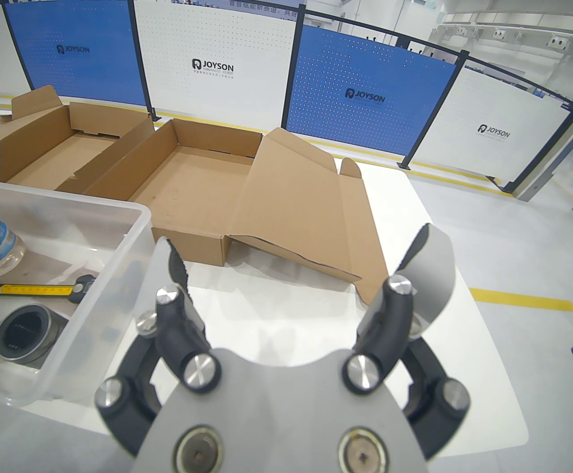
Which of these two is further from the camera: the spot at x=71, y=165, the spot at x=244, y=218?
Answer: spot at x=71, y=165
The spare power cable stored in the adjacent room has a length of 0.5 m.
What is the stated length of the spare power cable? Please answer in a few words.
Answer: It is 0.5 m.
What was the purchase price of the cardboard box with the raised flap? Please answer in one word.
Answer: Unknown
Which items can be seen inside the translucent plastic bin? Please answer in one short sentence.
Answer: The bin holds a tape measure with a yellow blade, a dark round object and part of a clear bottle.
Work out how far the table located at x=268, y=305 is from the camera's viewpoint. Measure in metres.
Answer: 0.29
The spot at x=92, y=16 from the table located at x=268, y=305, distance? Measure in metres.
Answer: 3.09
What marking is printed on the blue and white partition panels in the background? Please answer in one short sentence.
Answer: The panels bear the word "JOYSON" beside a logo.
